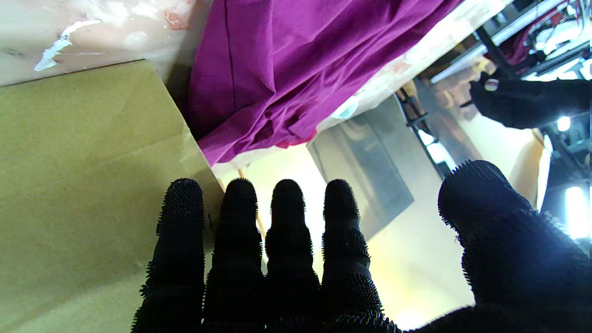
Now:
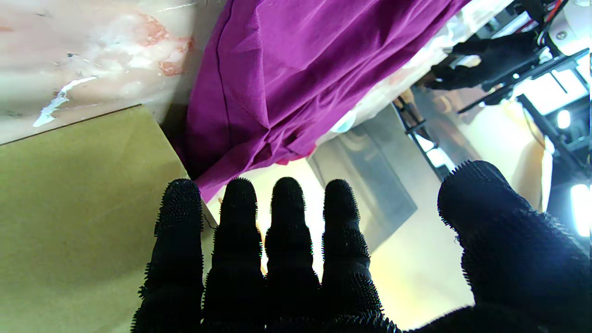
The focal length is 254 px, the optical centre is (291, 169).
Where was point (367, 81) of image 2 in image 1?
[374, 63]
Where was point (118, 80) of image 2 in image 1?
[123, 27]
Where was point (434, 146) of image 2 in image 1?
[434, 140]
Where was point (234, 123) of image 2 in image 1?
[239, 85]
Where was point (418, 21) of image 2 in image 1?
[428, 0]
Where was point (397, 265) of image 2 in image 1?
[392, 255]
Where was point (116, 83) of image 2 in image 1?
[121, 31]
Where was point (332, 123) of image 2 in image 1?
[335, 107]
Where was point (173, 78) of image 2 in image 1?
[178, 34]
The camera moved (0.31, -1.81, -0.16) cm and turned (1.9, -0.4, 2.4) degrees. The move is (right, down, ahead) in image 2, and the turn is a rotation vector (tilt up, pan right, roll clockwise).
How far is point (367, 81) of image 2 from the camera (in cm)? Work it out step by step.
In image 1: (374, 63)
Lens distortion: small
With the camera's turn undone = (374, 63) rotated by (-1.9, 0.4, -2.4) degrees = (371, 69)
Shift in y = 69 - 81 = -12 px
Pixels from centre = 69 - 169 = -100 px
Depth = (focal length * move down - pixels from centre * move ahead) / shift = (254 * (-1.81) - (-100) * (-0.16)) / (-12) = (-459.74 - 16) / (-12) = -475.74 / (-12) = 39.6 cm
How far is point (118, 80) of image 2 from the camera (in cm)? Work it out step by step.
In image 1: (123, 27)
Lens distortion: small
With the camera's turn undone = (123, 27) rotated by (-1.9, 0.4, -2.4) degrees = (123, 45)
Shift in y = 45 - 80 = -35 px
Pixels from centre = 45 - 169 = -124 px
Depth = (focal length * move down - pixels from centre * move ahead) / shift = (254 * (-1.81) - (-124) * (-0.16)) / (-35) = (-459.74 - 19.84) / (-35) = -479.58 / (-35) = 13.7 cm
